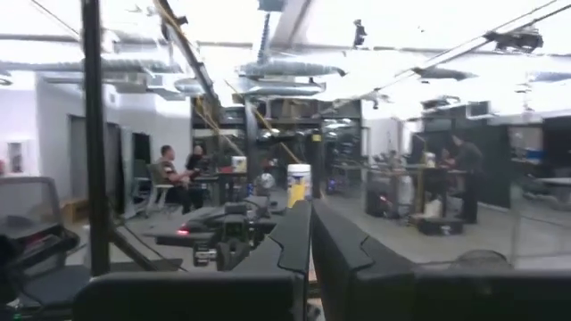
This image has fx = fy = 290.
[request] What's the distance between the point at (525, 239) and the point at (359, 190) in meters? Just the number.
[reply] 2.40
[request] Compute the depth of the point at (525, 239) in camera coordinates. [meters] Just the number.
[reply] 3.65
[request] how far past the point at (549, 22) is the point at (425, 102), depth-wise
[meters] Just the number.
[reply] 1.34
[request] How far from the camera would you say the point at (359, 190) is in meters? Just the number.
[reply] 5.26
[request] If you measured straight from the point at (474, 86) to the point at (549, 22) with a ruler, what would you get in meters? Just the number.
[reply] 1.23
